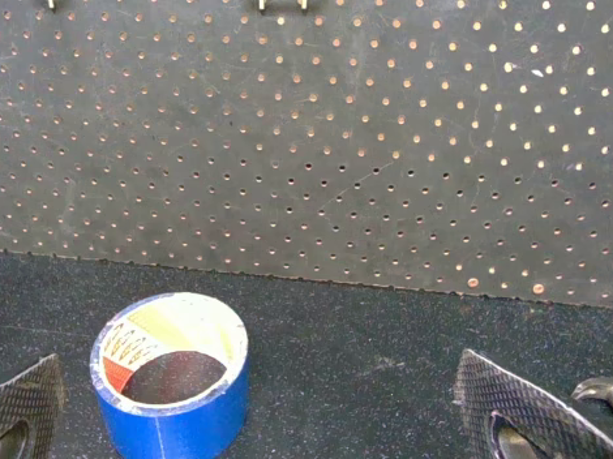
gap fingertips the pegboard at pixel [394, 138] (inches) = 10.0
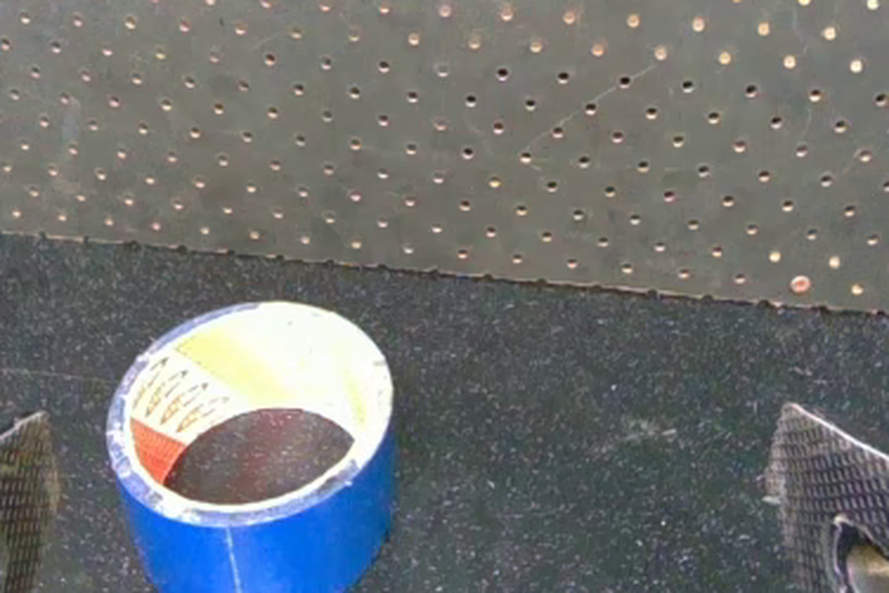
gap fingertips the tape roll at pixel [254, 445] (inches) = 8.2
